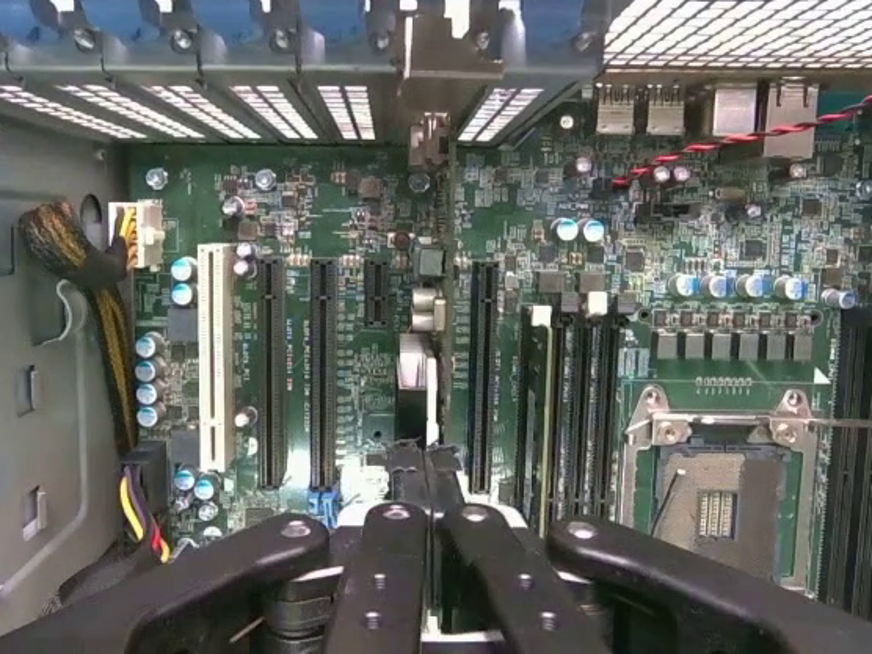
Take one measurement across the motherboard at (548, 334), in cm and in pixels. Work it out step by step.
True span ≈ 27.7 cm
Endpoints: (134, 299), (845, 359)
Apparent span = √((845 − 134)² + (359 − 299)²) = 714 px
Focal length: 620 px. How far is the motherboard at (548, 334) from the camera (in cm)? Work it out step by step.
Distance = focal length × true span / apparent span = 620 × 27.7 / 714 = 24.1 cm
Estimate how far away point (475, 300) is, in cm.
23.3
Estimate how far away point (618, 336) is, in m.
0.234
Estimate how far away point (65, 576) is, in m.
0.203
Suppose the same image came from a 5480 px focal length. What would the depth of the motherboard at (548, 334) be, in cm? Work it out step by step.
Distance = focal length × true span / apparent span = 5480 × 27.7 / 714 = 212.6 cm
